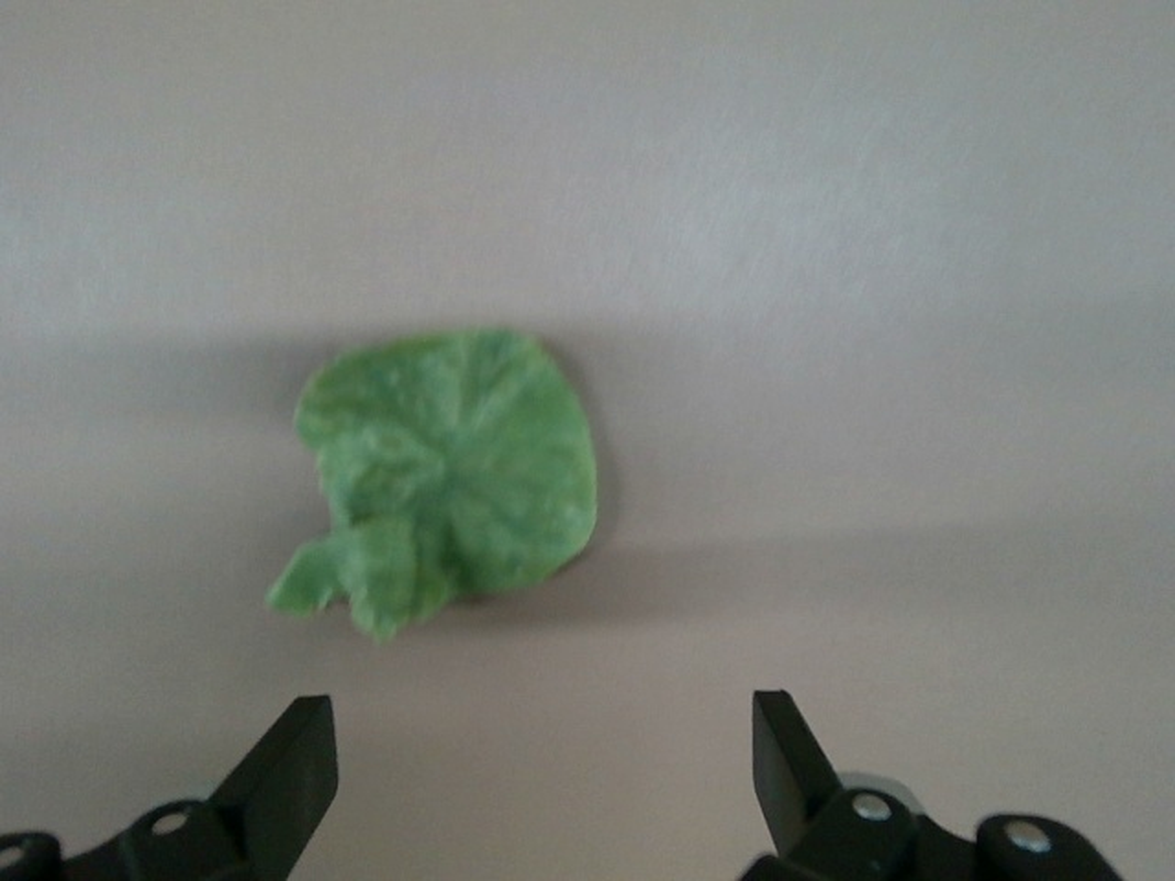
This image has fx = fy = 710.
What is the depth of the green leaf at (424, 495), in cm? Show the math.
Actual size ≈ 10.0 cm
Edge pixels: (392, 343), (447, 600)
Apparent size = √((447 - 392)² + (600 - 343)²) = 263 px
Depth = focal length × actual size / apparent size = 710 × 10.0 / 263 = 27.0 cm
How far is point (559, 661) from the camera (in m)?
0.282
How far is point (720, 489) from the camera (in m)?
0.267
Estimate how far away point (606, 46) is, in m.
0.237
